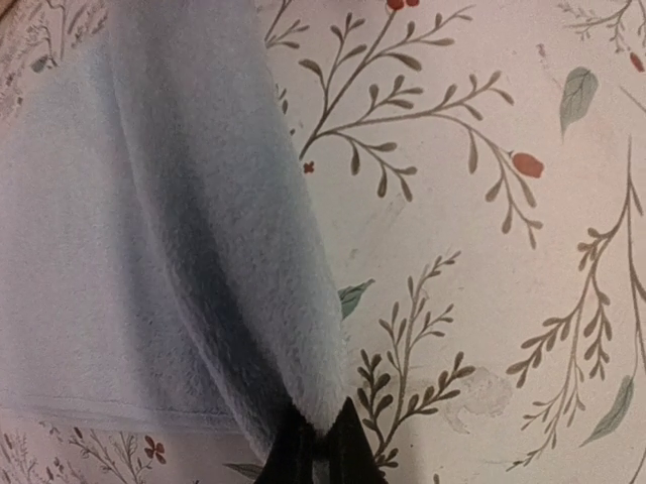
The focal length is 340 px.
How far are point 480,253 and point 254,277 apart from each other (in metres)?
0.068

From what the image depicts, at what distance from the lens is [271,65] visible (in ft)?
0.378

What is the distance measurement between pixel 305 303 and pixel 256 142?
0.053m

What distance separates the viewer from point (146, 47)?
0.120 meters

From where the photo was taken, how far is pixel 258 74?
113mm

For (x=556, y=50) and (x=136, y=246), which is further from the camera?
(x=136, y=246)

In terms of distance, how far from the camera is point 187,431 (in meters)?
0.117

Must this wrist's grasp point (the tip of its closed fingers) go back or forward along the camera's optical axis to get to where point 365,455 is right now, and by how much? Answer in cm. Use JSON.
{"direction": "back", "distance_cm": 3.0}

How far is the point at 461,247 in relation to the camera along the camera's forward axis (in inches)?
3.76

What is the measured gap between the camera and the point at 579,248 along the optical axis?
85mm

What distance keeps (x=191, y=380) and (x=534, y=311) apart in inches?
4.75

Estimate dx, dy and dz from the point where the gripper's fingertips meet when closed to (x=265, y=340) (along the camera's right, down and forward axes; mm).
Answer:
(-17, -21, 7)

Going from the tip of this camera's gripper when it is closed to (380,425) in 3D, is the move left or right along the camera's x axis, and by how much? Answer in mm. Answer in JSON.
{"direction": "right", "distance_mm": 19}

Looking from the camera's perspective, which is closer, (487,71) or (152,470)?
(487,71)

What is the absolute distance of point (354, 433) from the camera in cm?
7.2

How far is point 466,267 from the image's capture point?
95 mm

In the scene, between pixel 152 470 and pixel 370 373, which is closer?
pixel 370 373

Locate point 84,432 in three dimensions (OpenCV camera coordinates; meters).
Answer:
(-0.129, 0.107, 0.137)

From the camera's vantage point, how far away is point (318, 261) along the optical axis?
0.105 m

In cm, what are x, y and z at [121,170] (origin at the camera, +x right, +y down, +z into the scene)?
(-8.5, -2.8, 12.9)

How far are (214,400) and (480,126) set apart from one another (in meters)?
0.131

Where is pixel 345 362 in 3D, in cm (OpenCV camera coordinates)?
(0.8, 3.9, 10.2)

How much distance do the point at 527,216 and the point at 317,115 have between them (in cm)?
7.4

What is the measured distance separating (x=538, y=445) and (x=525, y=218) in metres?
0.076

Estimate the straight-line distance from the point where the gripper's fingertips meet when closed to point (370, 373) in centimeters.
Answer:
1.9
